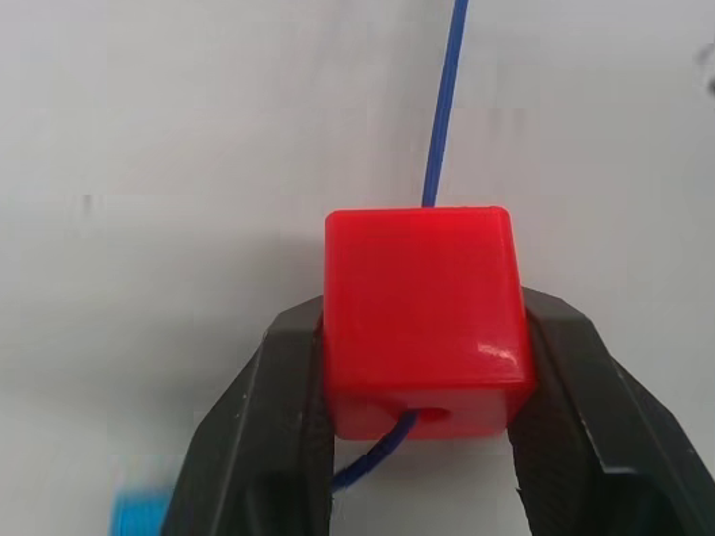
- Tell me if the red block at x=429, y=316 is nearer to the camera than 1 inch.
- nope
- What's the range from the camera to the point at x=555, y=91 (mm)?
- 117 millimetres
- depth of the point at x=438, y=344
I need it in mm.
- 74 millimetres
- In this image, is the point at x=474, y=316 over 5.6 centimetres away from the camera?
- yep
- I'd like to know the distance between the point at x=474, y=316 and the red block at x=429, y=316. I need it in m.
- 0.006 metres
